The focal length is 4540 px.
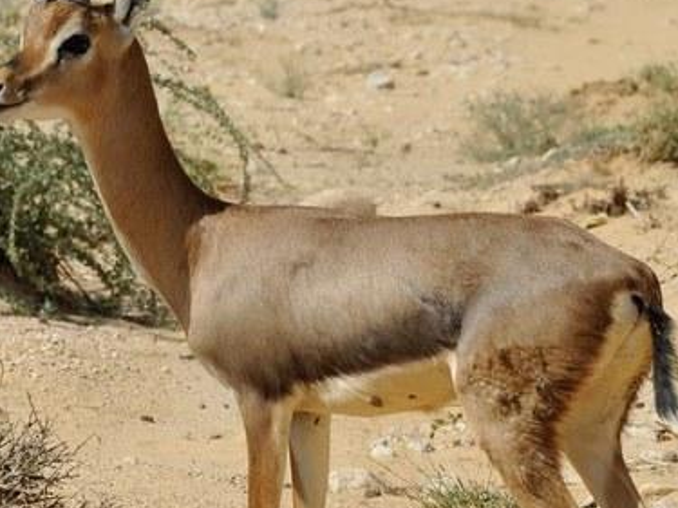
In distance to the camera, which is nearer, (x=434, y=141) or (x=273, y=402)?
(x=273, y=402)

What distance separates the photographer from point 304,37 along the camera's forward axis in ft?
122

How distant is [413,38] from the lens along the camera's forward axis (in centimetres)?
3736

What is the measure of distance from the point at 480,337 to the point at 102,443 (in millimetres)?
6233

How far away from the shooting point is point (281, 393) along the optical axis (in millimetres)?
13261

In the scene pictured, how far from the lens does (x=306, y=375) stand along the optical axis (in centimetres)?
1325

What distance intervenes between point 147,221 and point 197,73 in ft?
66.3

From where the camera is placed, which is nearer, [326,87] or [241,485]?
[241,485]

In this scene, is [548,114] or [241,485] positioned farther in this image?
[548,114]

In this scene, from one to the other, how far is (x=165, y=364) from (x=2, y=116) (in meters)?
7.00

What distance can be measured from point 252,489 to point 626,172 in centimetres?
1450

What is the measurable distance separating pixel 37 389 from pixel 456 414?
1.81 m

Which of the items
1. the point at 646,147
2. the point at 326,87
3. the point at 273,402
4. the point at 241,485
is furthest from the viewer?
the point at 326,87

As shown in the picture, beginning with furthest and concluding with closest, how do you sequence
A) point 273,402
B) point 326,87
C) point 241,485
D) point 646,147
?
point 326,87, point 646,147, point 241,485, point 273,402

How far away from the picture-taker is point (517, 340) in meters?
12.5

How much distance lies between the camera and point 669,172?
1089 inches

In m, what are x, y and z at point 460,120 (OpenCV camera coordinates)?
(0.89, -0.98, 33.40)

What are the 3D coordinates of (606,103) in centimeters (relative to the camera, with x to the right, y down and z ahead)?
(194, -109, 3283)

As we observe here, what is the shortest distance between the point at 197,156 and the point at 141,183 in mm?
14648

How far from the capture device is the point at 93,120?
1445cm

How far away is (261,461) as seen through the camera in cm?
1329

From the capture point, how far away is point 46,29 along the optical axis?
46.4ft

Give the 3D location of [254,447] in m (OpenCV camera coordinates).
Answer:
(-0.25, 0.56, 13.24)
